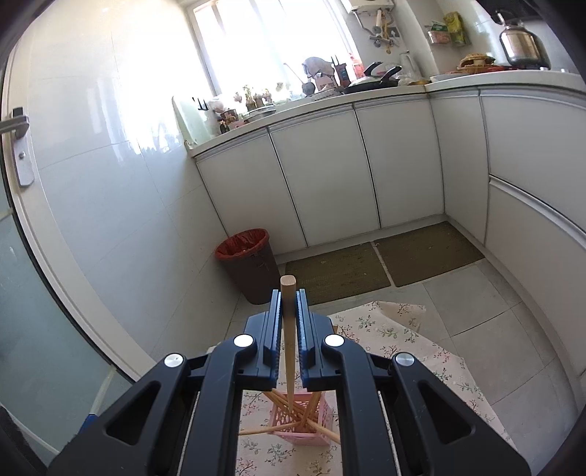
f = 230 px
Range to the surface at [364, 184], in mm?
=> 1015 millimetres
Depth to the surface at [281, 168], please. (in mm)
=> 1008 millimetres
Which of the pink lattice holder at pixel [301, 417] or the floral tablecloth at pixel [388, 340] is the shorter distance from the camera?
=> the pink lattice holder
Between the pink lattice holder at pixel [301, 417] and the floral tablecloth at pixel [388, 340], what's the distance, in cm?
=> 24.4 centimetres
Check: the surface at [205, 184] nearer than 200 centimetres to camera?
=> yes
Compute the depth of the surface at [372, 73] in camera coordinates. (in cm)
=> 95.7 centimetres
